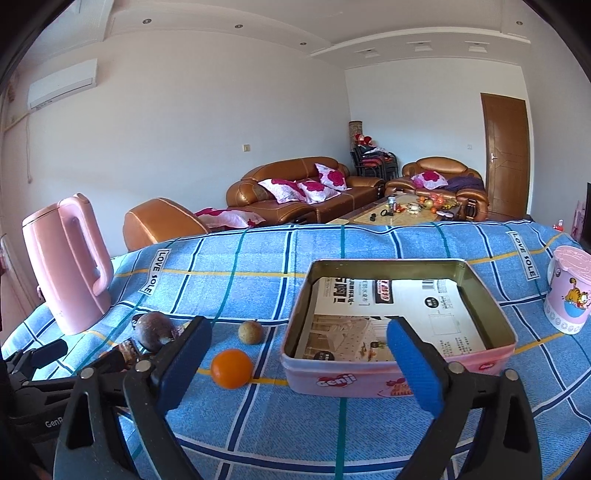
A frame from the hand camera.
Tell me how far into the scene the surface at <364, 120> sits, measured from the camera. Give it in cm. 377.1 cm, roughly.
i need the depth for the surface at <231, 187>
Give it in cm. Around 246.8 cm.
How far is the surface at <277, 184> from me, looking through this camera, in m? I'd estimate 2.265 m.
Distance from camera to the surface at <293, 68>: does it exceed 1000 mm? Yes.
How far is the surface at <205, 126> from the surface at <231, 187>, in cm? Approximately 79.7 cm.
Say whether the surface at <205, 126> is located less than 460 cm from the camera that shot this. Yes.
